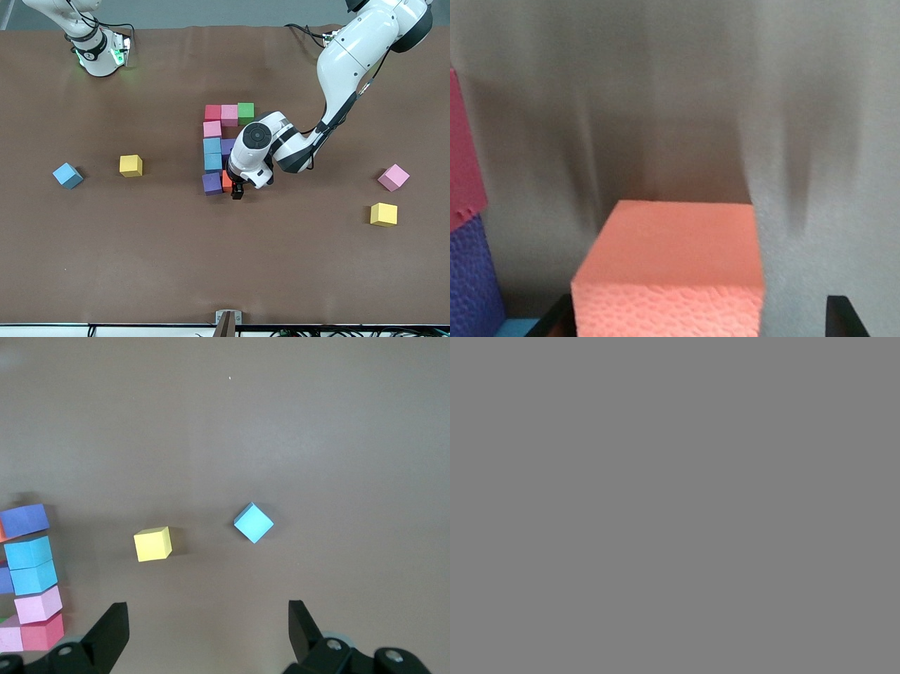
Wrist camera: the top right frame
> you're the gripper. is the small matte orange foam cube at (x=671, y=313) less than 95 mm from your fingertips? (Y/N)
Y.
